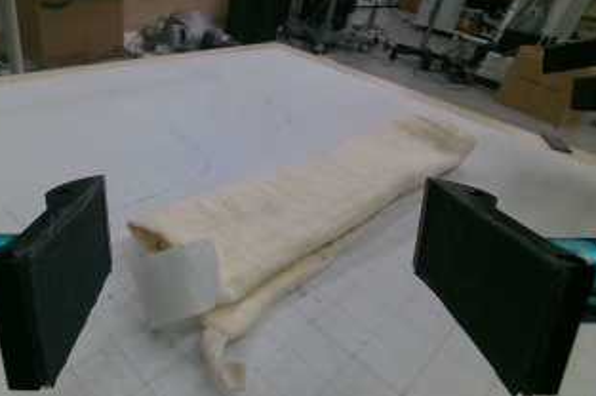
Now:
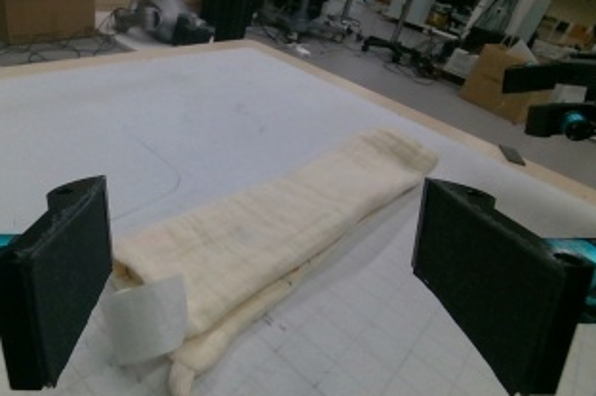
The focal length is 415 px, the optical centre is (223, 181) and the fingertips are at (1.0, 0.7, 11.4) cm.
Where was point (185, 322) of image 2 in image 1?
[217, 287]
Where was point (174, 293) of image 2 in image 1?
[205, 255]
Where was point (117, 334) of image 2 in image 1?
[148, 298]
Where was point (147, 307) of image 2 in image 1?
[178, 268]
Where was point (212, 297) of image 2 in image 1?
[243, 267]
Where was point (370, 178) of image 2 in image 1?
[404, 159]
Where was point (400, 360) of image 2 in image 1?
[444, 333]
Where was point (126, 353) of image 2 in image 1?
[158, 315]
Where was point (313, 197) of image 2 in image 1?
[344, 175]
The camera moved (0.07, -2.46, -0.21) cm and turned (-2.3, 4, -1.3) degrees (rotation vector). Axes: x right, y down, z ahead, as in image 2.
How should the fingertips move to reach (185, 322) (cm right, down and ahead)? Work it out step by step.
In image 1: (217, 287)
Lens distortion: small
Corrected for the turn = (217, 287) rotated by (2.3, -4, 1.3) degrees = (186, 269)
Parallax in y = 269 − 322 = -53 px
Pixels from centre = 269 − 181 = 88 px
Depth = (focal length × move down − pixels from centre × move ahead) ÷ parallax = (415 × (-2.46) − 88 × (-0.21)) ÷ (-53) = (-1020.9 − (-18.48)) ÷ (-53) = -1002.42 ÷ (-53) = 18.9 cm
Right of the camera = (x − centre x) × depth ÷ focal length = (185 − 223) × 18.9 ÷ 415 = -1.7 cm
Down from the camera = (y − centre y) × depth ÷ focal length = (322 − 181) × 18.9 ÷ 415 = 6.4 cm
From the fingertips = (right, down, depth) − fingertips = (-1.7, 6.4, 18.9) − (1.0, 0.7, 11.4) = (-2.7, 5.7, 7.5) cm
Between the fingers? no
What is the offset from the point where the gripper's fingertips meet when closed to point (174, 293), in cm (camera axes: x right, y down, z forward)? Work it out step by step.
In image 1: (205, 255)
Lens distortion: small
Corrected for the turn = (205, 255) rotated by (2.3, -4, 1.3) degrees = (175, 238)
Parallax in y = 238 − 293 = -55 px
Pixels from centre = 238 − 181 = 57 px
Depth = (focal length × move down − pixels from centre × move ahead) ÷ parallax = (415 × (-2.46) − 57 × (-0.21)) ÷ (-55) = (-1020.9 − (-11.97)) ÷ (-55) = -1008.93 ÷ (-55) = 18.3 cm
Right of the camera = (x − centre x) × depth ÷ focal length = (174 − 223) × 18.3 ÷ 415 = -2.2 cm
Down from the camera = (y − centre y) × depth ÷ focal length = (293 − 181) × 18.3 ÷ 415 = 4.9 cm
From the fingertips = (right, down, depth) − fingertips = (-2.2, 4.9, 18.3) − (1.0, 0.7, 11.4) = (-3.2, 4.2, 6.9) cm
Between the fingers? no
